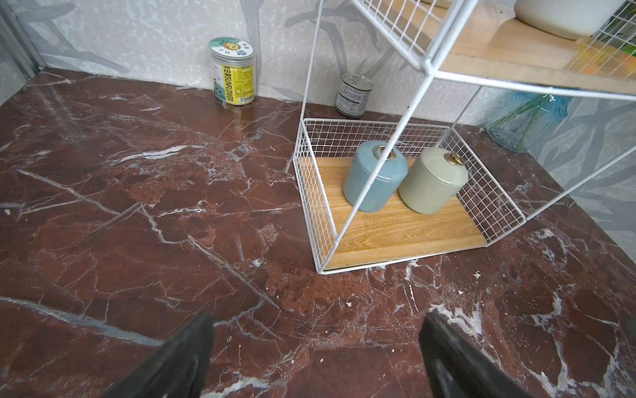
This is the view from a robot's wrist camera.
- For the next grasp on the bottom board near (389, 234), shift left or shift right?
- Right.
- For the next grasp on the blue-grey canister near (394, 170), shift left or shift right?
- Right.
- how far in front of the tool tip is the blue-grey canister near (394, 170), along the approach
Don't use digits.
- Twenty-two centimetres.
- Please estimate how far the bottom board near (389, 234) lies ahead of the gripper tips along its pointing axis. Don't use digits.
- Twenty-one centimetres.
